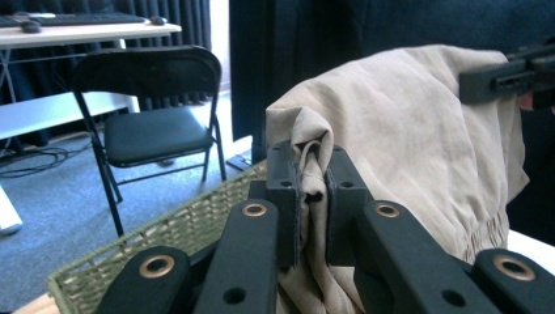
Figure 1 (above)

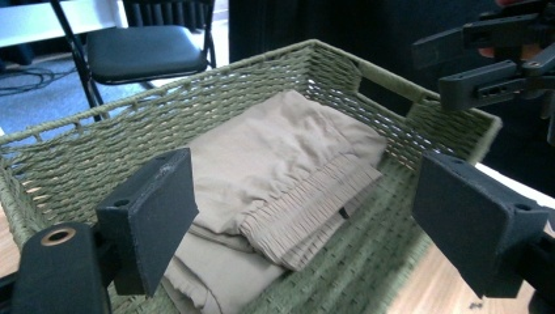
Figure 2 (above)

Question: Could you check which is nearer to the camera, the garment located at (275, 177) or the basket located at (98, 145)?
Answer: the basket

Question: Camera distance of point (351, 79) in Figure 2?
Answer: about 0.40 meters

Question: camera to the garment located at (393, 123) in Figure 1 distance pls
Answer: about 0.17 meters

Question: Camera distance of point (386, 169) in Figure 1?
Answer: about 0.17 meters

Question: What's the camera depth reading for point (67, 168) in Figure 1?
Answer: about 1.59 meters

